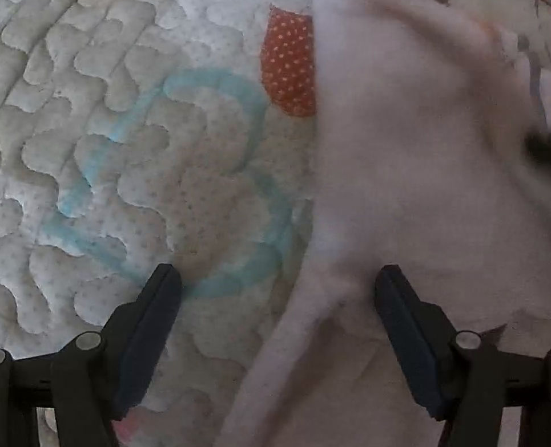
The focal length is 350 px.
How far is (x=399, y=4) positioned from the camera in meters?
0.162

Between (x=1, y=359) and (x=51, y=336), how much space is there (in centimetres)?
4.1

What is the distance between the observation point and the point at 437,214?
0.144 meters

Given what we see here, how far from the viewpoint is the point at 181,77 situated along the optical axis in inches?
5.34

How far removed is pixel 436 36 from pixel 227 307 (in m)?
0.177

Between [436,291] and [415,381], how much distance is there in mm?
69

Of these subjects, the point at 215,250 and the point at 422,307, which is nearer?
the point at 422,307

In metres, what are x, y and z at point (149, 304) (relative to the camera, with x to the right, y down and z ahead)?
(-0.035, 0.023, 0.092)

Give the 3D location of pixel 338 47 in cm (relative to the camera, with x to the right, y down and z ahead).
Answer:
(3.0, -8.1, 14.6)

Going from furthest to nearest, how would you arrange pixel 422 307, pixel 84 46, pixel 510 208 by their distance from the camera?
pixel 510 208
pixel 84 46
pixel 422 307

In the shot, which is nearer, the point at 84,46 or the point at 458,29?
the point at 84,46

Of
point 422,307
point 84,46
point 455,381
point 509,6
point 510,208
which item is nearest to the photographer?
point 455,381

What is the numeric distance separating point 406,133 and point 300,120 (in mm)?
48

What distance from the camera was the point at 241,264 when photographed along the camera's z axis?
0.424 ft

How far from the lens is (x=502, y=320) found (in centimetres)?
14.7

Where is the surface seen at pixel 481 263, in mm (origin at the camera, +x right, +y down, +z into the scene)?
(97, 22, 146)

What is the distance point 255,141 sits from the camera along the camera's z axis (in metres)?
0.140

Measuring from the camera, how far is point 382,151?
14.2cm

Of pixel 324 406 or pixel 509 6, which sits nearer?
pixel 324 406

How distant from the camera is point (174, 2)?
139 mm

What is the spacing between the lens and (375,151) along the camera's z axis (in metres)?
0.141

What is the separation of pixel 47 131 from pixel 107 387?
4.04 inches

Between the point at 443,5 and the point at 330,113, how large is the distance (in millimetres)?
130
